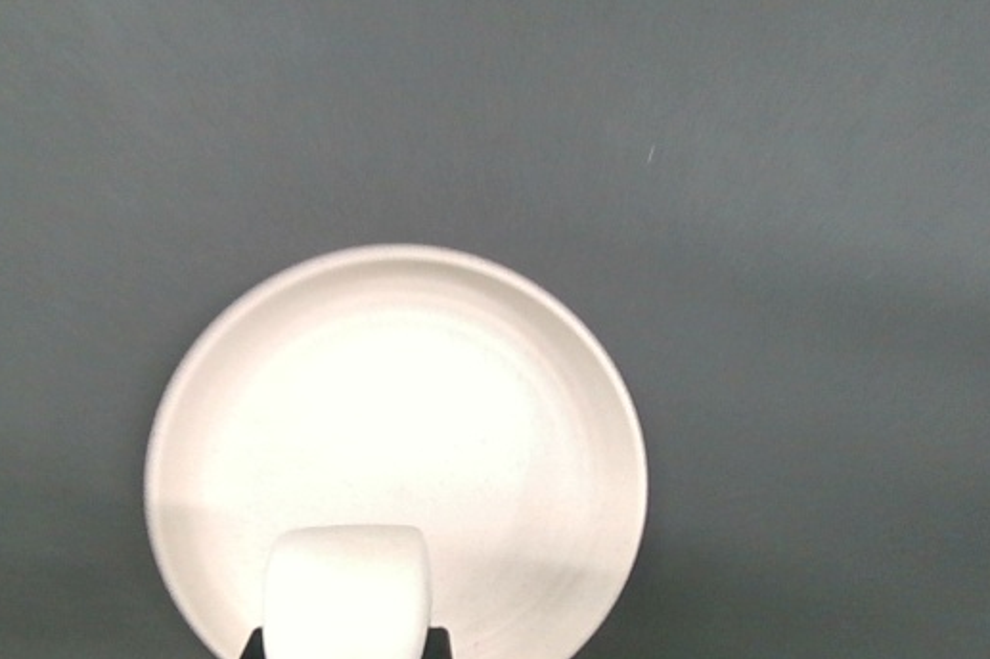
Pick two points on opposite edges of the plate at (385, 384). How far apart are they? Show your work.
Physical size ≈ 19.9 cm
Edge pixels: (152, 431), (645, 498)
Size in the image = √((645 - 152)² + (498 - 431)²) = 498 px
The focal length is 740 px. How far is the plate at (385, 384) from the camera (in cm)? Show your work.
Depth = focal length × physical size / size in the image = 740 × 19.9 / 498 = 29.6 cm
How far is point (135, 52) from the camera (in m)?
0.284
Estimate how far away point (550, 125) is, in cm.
29.3
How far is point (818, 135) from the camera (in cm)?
29.6
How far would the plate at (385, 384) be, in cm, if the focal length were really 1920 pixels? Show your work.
Depth = focal length × physical size / size in the image = 1920 × 19.9 / 498 = 76.7 cm
